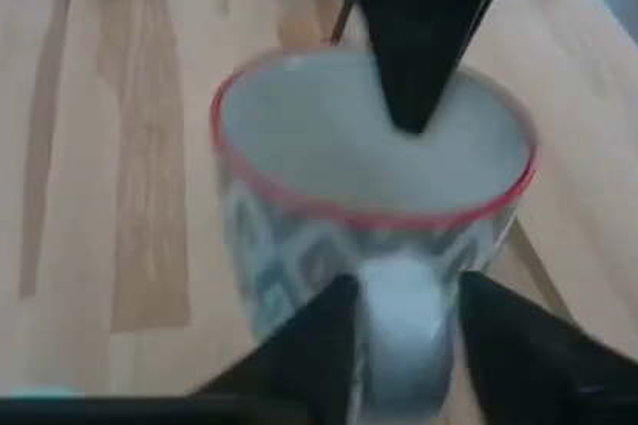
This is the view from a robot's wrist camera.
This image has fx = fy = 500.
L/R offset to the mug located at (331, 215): 0.6 in to the left
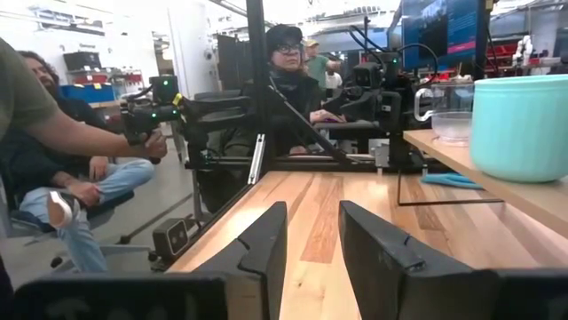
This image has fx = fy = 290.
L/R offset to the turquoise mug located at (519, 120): 7.2 in to the right
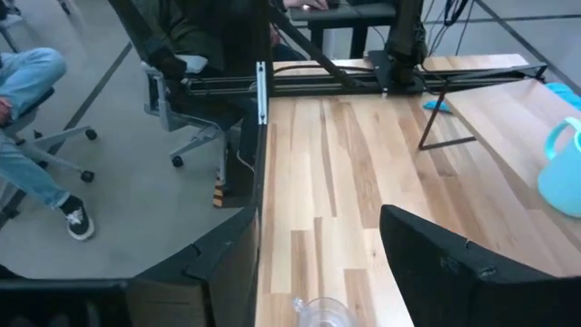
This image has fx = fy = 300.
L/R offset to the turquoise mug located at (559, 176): 12.5 in to the right
